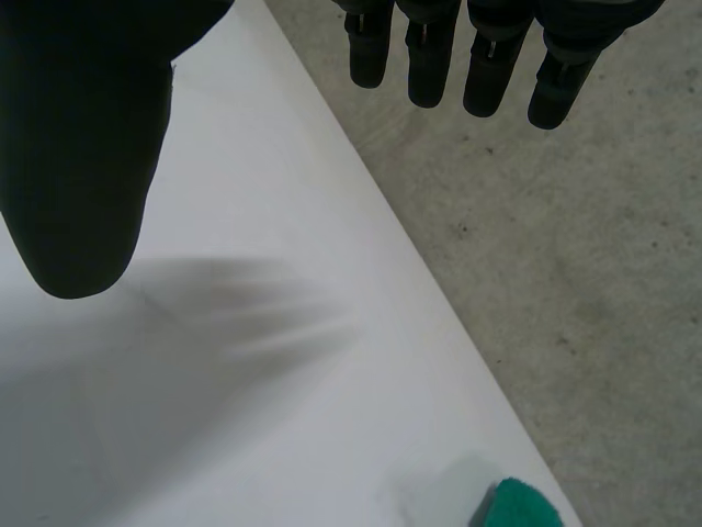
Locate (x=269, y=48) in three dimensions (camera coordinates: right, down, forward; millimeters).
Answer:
(-113, -306, 624)

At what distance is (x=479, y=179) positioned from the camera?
2.050ft

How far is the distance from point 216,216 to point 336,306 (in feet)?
0.389

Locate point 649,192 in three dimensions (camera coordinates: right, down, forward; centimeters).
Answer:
(37.6, -8.3, 53.1)

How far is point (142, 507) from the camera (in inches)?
6.02

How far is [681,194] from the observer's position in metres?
0.517

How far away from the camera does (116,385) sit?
170 millimetres

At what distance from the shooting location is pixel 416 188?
0.668 m

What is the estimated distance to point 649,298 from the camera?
0.532 meters

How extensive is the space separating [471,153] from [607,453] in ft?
1.453

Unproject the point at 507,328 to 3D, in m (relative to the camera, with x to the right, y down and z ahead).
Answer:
(0.226, 0.097, 0.609)

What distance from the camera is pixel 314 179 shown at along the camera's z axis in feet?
1.539

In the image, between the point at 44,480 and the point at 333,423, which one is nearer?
the point at 44,480

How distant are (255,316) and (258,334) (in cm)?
1.2

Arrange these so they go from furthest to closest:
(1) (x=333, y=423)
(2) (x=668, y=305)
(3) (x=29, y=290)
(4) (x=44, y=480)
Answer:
(2) (x=668, y=305) → (1) (x=333, y=423) → (3) (x=29, y=290) → (4) (x=44, y=480)

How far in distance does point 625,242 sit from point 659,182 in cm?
8.1

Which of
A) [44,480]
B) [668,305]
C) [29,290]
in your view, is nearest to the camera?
[44,480]

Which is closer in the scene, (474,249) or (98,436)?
(98,436)

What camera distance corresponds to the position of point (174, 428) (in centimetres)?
18.0

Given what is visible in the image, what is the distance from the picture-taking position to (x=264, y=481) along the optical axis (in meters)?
0.200

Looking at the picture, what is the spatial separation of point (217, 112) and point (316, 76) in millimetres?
425

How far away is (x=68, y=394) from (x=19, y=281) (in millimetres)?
48
